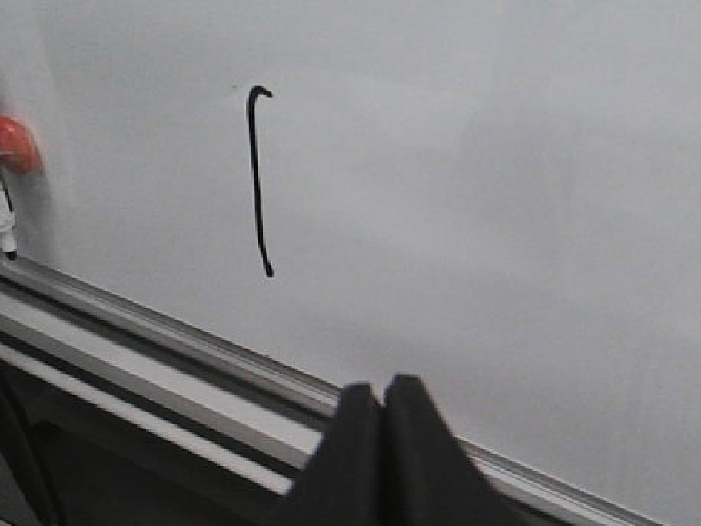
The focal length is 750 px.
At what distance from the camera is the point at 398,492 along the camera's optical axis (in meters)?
0.086

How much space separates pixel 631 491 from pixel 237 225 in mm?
190

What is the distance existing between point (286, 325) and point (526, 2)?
0.605 feet

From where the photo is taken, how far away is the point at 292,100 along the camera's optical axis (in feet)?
0.870

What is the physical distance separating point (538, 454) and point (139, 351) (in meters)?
0.231

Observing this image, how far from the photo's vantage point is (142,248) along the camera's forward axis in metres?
0.362

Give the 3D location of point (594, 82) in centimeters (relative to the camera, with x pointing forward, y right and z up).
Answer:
(20.7, 6.8, 5.1)

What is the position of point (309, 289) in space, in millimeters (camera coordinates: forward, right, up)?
(318, -17, -11)

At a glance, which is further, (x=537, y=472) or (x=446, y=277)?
(x=537, y=472)

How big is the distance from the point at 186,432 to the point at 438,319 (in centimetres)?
21.6

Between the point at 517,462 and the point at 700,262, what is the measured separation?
130 mm

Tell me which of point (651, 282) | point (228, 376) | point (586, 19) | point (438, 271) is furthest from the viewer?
point (228, 376)

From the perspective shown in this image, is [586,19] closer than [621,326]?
Yes

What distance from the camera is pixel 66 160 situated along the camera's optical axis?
354 mm

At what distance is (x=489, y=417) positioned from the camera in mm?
308

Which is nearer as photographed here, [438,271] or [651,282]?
[651,282]

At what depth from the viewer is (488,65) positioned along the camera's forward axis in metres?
0.220

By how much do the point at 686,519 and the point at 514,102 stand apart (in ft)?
0.581

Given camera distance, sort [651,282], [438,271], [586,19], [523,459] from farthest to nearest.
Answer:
[523,459] > [438,271] > [651,282] > [586,19]

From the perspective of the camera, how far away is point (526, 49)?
0.212m

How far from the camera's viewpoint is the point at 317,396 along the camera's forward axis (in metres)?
0.352

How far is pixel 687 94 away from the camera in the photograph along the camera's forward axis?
19.6 cm

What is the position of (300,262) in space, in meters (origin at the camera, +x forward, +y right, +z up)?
(0.311, -0.021, 0.000)
